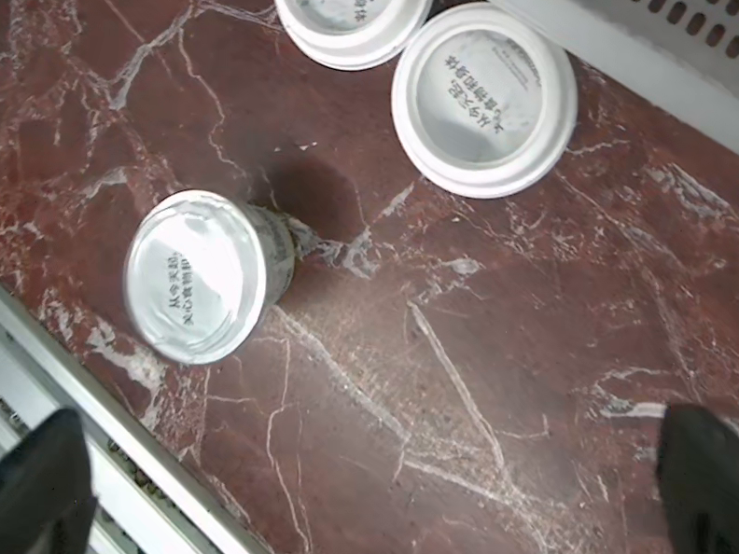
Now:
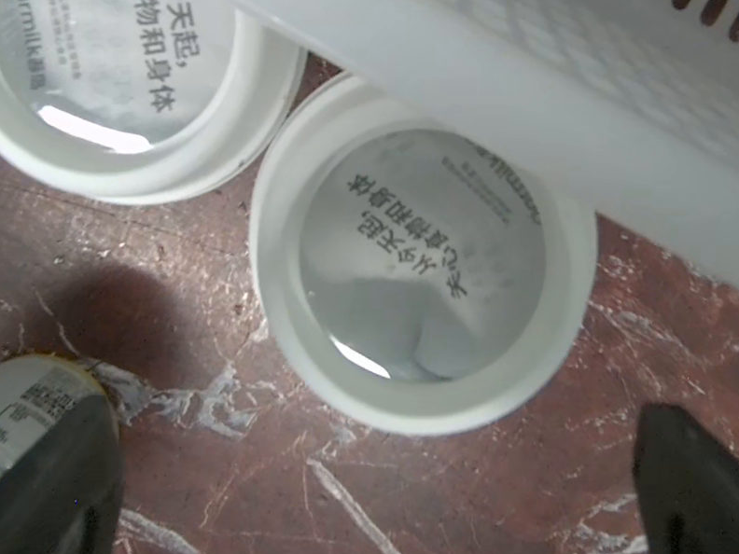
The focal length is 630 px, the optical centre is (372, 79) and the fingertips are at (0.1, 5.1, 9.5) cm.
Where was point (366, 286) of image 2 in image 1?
[447, 117]
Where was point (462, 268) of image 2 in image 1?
[502, 116]
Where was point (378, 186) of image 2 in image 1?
[460, 64]
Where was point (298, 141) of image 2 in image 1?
[420, 33]
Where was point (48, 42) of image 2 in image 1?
out of view
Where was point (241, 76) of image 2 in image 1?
[396, 4]
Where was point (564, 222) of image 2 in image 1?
[555, 86]
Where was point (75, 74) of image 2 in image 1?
[322, 1]
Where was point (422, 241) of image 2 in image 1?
[482, 103]
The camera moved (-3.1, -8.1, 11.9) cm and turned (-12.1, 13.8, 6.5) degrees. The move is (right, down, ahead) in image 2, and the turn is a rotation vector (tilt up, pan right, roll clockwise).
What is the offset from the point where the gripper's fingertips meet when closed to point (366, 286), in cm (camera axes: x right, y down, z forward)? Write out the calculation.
In image 1: (447, 117)
Lens distortion: small
With the camera's turn undone = (447, 117) rotated by (12.1, -13.8, -6.5) degrees = (290, -17)
Shift in y = -17 - 286 = -303 px
Pixels from centre = -17 - 79 = -96 px
Depth = (focal length · move down - pixels from centre · move ahead) / shift = (630 · (-8.1) - (-96) · 11.9) / (-303) = (-5103 - (-1142.4)) / (-303) = -3960.6 / (-303) = 13.1 cm
Right of the camera ≈ -0.1 cm
Down from the camera ≈ 4.0 cm
Offset = (right, down, depth) - fingertips = (-0.1, 4.0, 13.1) - (0.1, 5.1, 9.5) = (-0.2, -1.1, 3.6) cm
Between the fingers? no
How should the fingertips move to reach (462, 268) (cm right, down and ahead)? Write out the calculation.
In image 1: (502, 116)
Lens distortion: small
With the camera's turn undone = (502, 116) rotated by (12.1, -13.8, -6.5) degrees = (345, -24)
Shift in y = -24 - 268 = -292 px
Pixels from centre = -24 - 79 = -103 px
Depth = (focal length · move down - pixels from centre · move ahead) / shift = (630 · (-8.1) - (-103) · 11.9) / (-292) = (-5103 - (-1225.7)) / (-292) = -3877.3 / (-292) = 13.3 cm
Right of the camera ≈ 1.9 cm
Down from the camera ≈ 3.7 cm
Offset = (right, down, depth) - fingertips = (1.9, 3.7, 13.3) - (0.1, 5.1, 9.5) = (1.8, -1.4, 3.8) cm
Between the fingers? no
